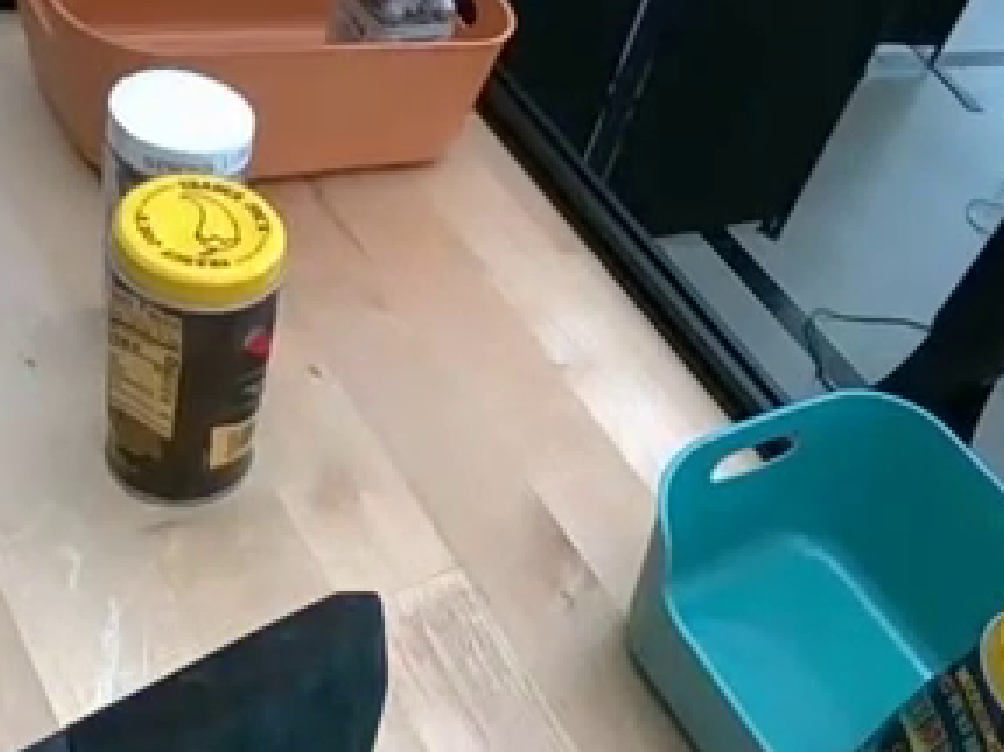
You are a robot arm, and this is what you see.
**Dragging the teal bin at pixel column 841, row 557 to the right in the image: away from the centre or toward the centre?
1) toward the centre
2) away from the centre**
2

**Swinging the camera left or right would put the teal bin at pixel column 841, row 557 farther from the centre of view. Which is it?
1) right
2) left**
2

